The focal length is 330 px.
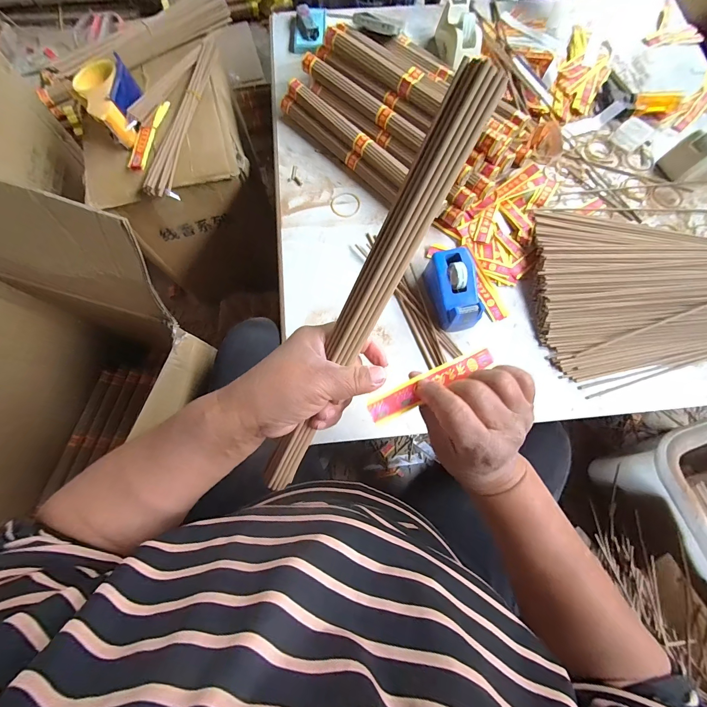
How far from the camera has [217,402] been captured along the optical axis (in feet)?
0.743

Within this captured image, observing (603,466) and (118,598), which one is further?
(603,466)

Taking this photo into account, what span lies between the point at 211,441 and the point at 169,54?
78.9 centimetres

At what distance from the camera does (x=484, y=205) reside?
503mm

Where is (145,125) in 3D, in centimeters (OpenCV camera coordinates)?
(-35.6, -38.9, 56.4)

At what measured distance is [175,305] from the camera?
0.899 metres

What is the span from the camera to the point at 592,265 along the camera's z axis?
453 millimetres

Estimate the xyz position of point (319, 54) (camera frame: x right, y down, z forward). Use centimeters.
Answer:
(-5.2, -46.3, 51.1)

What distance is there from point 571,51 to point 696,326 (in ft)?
1.758

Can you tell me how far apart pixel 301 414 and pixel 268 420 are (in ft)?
0.071

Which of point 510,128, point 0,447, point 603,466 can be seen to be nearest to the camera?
point 510,128

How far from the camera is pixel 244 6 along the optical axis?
116.8cm

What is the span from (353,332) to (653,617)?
66.9 centimetres

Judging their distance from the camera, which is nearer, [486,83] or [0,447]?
[486,83]

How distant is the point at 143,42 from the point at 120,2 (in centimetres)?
97.0

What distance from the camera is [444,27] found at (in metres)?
0.578

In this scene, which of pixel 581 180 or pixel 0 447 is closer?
pixel 581 180

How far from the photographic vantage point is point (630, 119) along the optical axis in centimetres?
55.1

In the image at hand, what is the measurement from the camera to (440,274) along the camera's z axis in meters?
0.426

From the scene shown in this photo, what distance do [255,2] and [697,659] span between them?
2028 mm

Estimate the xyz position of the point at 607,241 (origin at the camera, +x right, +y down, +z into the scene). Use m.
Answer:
(0.364, -0.160, 0.473)

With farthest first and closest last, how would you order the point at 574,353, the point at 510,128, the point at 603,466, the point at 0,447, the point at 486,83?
the point at 603,466 > the point at 0,447 > the point at 510,128 > the point at 574,353 > the point at 486,83

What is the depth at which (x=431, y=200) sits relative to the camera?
0.194 meters
